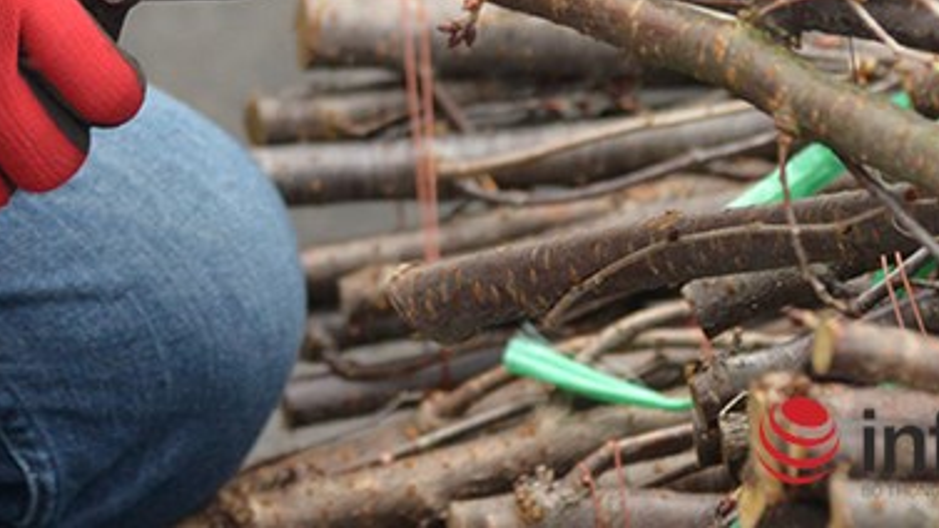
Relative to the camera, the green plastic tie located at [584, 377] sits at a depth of 34 inches.
